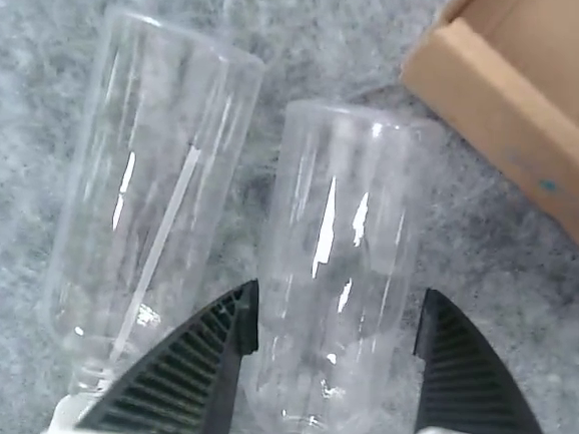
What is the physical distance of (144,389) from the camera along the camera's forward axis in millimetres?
91

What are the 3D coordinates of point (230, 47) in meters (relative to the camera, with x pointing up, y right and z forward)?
(0.057, -0.020, 0.154)

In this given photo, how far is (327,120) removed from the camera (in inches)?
5.86

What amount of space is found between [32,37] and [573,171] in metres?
0.174

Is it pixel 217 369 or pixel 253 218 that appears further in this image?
pixel 253 218

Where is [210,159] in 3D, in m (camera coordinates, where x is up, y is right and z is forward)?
(0.020, -0.027, 0.157)

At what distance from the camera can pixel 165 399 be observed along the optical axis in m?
0.089

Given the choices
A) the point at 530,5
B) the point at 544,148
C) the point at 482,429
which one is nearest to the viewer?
the point at 482,429

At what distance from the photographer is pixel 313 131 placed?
0.150m

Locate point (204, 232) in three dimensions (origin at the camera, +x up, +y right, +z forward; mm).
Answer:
(-5, -30, 159)

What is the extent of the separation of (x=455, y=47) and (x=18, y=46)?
0.149 m

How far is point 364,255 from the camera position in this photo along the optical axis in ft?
0.490

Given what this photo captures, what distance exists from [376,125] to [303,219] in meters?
0.039

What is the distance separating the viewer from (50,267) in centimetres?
16.7

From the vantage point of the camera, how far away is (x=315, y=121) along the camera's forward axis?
150mm

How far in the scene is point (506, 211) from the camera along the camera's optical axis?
5.83 inches

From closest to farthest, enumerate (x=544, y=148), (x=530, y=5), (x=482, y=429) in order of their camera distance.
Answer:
(x=482, y=429) → (x=544, y=148) → (x=530, y=5)

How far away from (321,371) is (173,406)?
0.249 feet

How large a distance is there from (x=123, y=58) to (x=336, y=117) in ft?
0.249

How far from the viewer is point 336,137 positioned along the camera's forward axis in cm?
14.8

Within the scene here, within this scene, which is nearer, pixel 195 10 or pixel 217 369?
pixel 217 369

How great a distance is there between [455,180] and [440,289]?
3.7cm
